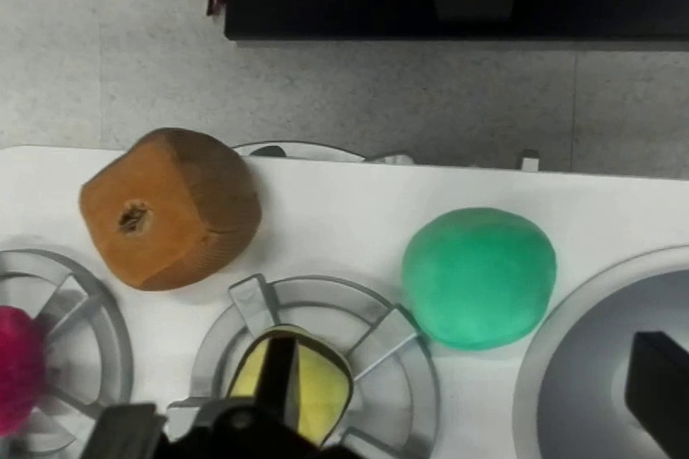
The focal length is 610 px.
Q1. If this photo were flipped top-to-bottom, would the burner be to the left or right of the brown toy at (170, 214)?
A1. right

Q2. Sweeping across the picture rightward, which of the plushie or the yellow toy at (324, 385) gets touched first?
A2. the yellow toy

Q3. Going from the bottom of the image toward the top, which do you get to later: the yellow toy at (324, 385) or the plushie?
A3. the plushie

Q4. Which side of the yellow toy at (324, 385) would I tap, right or left as seen in the image, to move it closer to the plushie?
A4. left

Q5. With the camera looking straight north, which compass direction, west or east, leads from the burner toward the brown toy at (170, 214)?
A5. west

Q6. Tapping the sink at (586, 368) on its right edge sends it which way, away from the centre or toward the centre of the image?
A6. toward the centre

